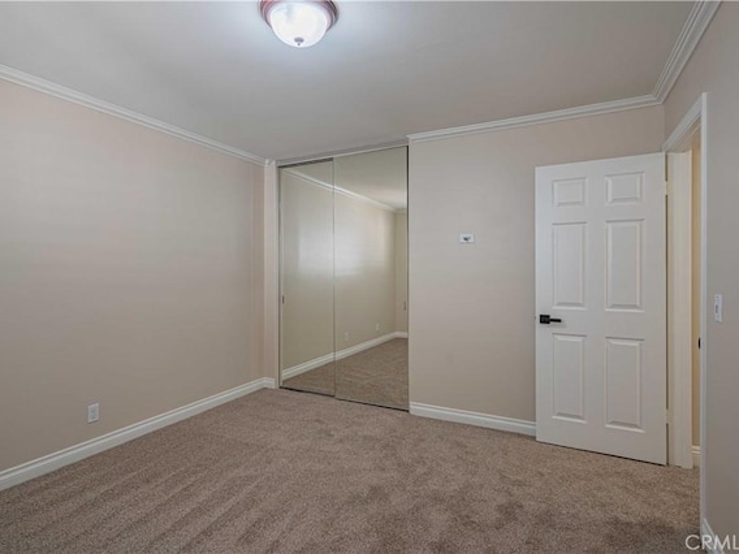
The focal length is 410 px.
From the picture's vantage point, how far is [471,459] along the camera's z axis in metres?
2.87

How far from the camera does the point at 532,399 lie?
3.35 m

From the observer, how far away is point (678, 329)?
2.83 meters

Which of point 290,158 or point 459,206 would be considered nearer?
point 459,206

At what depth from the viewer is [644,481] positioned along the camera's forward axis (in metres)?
2.61

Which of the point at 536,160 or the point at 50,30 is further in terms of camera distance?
the point at 536,160

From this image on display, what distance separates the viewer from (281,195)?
457 centimetres

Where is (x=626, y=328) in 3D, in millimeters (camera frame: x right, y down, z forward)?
(1785, 358, 2928)

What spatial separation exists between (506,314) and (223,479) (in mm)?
2432

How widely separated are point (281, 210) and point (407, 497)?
3.22 metres

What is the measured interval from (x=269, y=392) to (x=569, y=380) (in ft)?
9.56

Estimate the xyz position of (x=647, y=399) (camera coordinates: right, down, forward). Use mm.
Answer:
(1893, 840, 2878)

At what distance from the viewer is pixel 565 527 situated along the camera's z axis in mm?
2131

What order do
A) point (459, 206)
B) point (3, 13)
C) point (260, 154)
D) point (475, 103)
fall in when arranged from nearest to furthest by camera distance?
point (3, 13) < point (475, 103) < point (459, 206) < point (260, 154)

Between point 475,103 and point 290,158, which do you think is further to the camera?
point 290,158

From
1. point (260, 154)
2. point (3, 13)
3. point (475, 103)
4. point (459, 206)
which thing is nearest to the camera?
point (3, 13)

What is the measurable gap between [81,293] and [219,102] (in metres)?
1.68

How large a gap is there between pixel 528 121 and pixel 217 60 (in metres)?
2.35

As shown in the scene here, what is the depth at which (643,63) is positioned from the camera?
248 cm

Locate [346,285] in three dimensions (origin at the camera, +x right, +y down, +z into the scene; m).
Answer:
(-0.27, 0.10, 4.73)

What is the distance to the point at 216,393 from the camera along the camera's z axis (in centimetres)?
397

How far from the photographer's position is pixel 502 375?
11.3 feet

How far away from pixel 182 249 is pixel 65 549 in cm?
231
